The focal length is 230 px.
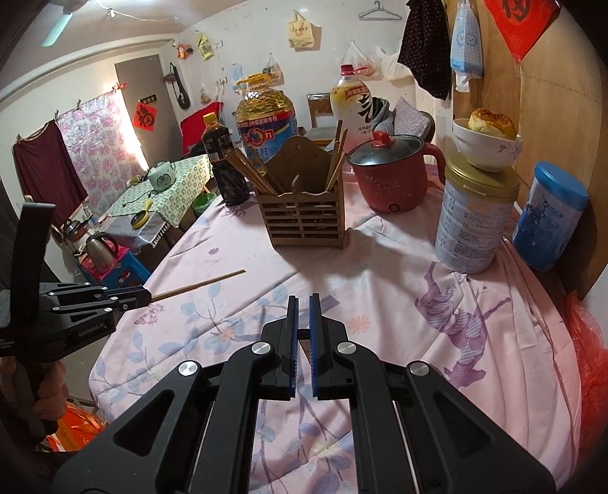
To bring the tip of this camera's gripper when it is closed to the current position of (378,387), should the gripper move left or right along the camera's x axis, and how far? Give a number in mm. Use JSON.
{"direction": "right", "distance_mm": 20}

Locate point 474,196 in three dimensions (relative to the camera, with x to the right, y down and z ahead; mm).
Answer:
(231, -64, 252)

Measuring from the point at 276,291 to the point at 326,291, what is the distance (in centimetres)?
8.3

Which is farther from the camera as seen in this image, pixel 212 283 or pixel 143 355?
pixel 212 283

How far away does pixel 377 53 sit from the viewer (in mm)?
1631

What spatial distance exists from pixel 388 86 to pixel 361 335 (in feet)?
8.126

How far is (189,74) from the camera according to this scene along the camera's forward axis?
7.070ft

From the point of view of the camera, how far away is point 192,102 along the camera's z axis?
7.947ft

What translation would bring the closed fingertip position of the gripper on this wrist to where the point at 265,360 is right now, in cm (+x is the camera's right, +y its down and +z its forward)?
(-1.4, 0.3, -5.8)

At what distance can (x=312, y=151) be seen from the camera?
0.381 metres

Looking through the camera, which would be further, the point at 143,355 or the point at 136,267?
the point at 136,267

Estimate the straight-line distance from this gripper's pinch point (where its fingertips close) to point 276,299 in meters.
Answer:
0.253

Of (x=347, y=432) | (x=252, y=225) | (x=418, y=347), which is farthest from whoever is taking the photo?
(x=252, y=225)

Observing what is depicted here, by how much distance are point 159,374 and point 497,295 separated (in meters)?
0.555

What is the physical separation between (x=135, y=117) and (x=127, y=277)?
6.240 feet

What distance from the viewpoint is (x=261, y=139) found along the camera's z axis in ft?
1.869

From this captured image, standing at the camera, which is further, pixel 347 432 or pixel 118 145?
pixel 118 145

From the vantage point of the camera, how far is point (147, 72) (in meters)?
1.825

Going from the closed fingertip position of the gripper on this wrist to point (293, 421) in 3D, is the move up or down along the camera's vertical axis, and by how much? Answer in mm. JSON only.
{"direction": "down", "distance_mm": 177}

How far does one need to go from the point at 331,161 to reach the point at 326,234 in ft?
0.429

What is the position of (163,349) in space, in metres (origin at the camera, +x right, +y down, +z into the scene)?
(-0.240, 0.181, 0.316)

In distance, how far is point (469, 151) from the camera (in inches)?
9.58

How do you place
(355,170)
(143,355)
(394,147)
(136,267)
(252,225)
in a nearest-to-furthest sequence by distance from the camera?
(143,355), (394,147), (355,170), (252,225), (136,267)

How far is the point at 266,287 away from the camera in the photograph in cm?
39.3

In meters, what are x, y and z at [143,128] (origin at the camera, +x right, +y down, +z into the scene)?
(-1.948, -1.388, 2.071)

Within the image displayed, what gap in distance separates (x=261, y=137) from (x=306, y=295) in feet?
1.410

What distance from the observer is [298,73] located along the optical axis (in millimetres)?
2026
